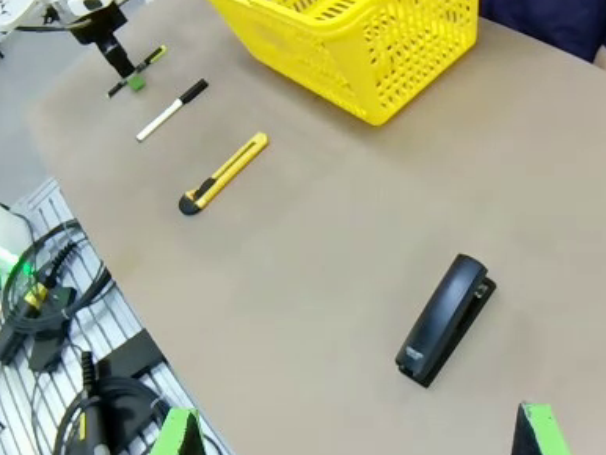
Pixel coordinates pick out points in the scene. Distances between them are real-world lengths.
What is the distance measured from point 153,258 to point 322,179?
9.13 inches

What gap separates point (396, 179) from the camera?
0.63 m

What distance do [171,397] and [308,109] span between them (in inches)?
16.90

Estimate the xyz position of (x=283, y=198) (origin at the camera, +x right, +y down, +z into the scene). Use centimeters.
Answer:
(-2.3, -3.4, 67.0)

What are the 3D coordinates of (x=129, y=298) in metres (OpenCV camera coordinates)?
(-0.213, 0.086, 0.673)

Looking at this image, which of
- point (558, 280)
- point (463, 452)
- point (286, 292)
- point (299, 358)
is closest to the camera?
point (463, 452)

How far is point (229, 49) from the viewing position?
0.89 metres

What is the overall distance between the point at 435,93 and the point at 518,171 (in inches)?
6.41

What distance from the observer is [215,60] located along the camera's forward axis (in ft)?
2.91

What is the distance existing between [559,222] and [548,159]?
0.08 meters

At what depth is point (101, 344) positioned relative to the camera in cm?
84.4

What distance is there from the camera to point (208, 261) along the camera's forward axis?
66.0cm

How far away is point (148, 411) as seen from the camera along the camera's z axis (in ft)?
2.39

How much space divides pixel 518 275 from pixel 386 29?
0.918 feet

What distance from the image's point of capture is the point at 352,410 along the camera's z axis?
501mm

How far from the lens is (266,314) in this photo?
591mm

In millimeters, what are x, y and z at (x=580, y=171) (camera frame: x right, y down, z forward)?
(289, -60, 546)

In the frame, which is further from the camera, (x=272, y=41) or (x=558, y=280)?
(x=272, y=41)

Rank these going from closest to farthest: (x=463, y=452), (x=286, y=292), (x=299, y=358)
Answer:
1. (x=463, y=452)
2. (x=299, y=358)
3. (x=286, y=292)

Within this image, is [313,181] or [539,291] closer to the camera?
[539,291]

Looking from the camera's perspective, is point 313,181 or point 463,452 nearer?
point 463,452

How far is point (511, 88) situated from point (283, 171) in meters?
0.29

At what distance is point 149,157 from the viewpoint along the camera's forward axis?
0.81m
